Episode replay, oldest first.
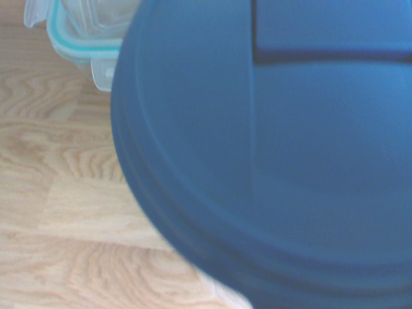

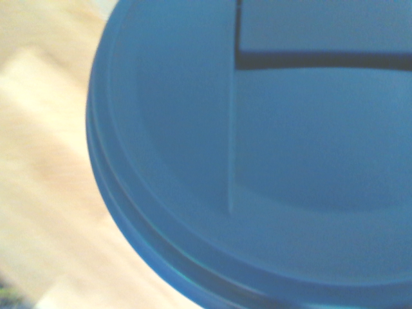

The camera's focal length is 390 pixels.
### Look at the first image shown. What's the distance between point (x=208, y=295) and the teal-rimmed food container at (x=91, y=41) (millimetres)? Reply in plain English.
They're about 213mm apart.

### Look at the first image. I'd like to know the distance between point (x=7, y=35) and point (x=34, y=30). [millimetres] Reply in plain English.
~28mm

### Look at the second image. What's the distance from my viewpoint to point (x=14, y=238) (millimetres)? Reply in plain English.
About 419mm from the camera.

